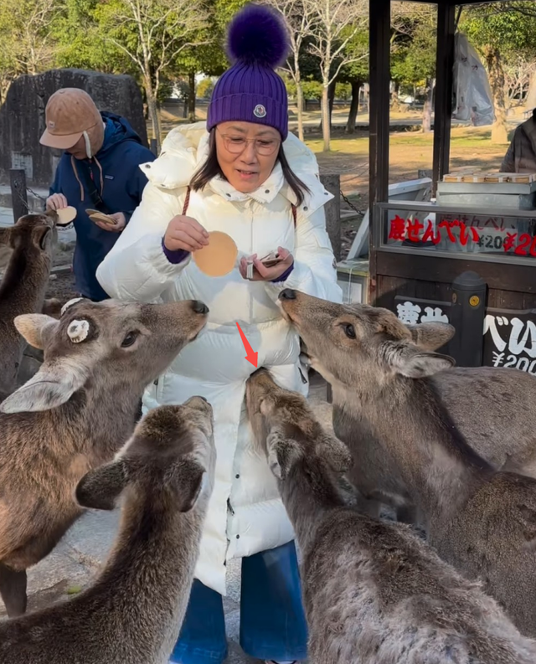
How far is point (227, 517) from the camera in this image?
134 inches

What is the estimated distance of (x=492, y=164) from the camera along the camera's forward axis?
2027 centimetres

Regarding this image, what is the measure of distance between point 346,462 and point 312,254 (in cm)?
104

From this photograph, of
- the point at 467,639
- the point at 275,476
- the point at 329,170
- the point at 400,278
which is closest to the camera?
the point at 467,639

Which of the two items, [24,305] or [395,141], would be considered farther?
[395,141]

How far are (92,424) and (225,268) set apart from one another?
104 cm

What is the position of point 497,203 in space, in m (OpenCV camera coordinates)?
(2.05, -1.15, 6.52)

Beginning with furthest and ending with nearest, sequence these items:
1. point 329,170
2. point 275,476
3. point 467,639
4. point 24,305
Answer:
1. point 329,170
2. point 24,305
3. point 275,476
4. point 467,639

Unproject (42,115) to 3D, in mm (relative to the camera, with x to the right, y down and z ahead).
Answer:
(-5207, -4985, 16859)

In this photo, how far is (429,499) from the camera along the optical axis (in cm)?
356

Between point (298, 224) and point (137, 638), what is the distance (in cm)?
197

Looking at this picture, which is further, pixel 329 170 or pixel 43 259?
pixel 329 170

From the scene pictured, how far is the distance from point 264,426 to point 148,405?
0.64 meters

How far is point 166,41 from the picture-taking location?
3316 cm

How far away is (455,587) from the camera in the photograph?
254cm

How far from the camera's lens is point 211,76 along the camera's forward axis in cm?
4066

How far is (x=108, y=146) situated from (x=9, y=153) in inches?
550

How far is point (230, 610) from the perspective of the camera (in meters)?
4.27

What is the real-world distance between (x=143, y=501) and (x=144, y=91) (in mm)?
39255

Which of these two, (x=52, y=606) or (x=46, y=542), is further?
(x=46, y=542)

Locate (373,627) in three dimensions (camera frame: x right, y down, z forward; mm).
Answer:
(353, 984, 2432)

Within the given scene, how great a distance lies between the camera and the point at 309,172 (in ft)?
11.9

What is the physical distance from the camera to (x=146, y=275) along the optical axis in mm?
3180
